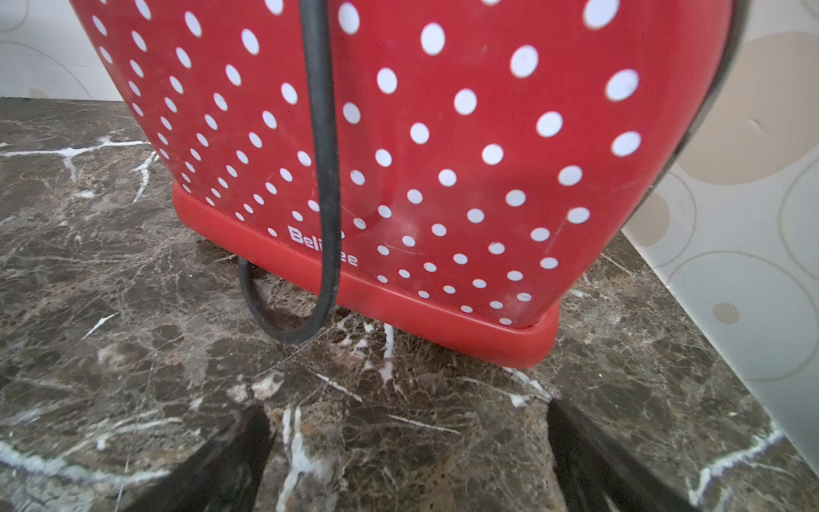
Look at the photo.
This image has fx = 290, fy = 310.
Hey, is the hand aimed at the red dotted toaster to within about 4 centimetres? no
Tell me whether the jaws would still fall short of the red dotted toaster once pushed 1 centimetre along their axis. yes
